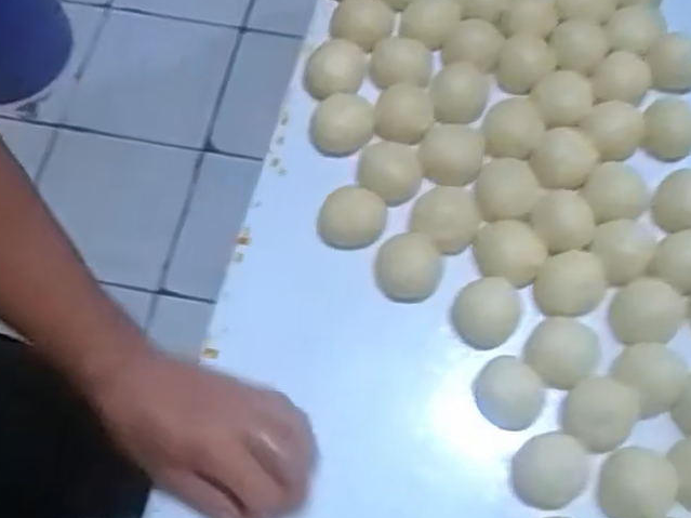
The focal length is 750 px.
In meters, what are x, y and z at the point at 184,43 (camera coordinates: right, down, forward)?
(-0.357, -0.480, 1.673)

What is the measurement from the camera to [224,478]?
0.47 meters

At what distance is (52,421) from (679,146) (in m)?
0.57

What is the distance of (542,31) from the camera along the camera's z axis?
0.61 m

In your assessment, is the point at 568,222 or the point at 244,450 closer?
the point at 244,450

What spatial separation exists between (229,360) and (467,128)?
26.0 centimetres

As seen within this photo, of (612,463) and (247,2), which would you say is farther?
(247,2)

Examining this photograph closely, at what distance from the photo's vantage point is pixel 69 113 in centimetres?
158.9

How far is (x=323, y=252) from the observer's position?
1.891ft

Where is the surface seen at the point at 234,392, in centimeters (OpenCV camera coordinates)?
(-7.2, 8.7, 49.6)

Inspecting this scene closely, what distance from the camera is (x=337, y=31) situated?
640 mm

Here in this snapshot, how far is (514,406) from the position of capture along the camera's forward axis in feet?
1.67

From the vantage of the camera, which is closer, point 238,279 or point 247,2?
point 238,279

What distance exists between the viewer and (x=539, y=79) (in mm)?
600

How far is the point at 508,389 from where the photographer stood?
1.666 ft

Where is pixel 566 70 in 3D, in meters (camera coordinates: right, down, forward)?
(0.181, -0.154, 0.599)

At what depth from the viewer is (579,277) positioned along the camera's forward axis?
537 millimetres

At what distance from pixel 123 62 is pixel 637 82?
1.32m

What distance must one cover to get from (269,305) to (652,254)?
0.29 m

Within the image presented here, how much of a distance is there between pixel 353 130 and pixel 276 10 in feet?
3.88

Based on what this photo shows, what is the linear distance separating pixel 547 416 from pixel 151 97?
1.34 m

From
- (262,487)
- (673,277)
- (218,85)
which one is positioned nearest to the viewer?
(262,487)

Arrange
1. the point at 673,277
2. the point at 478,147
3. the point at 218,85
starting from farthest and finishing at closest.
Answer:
the point at 218,85 > the point at 478,147 > the point at 673,277
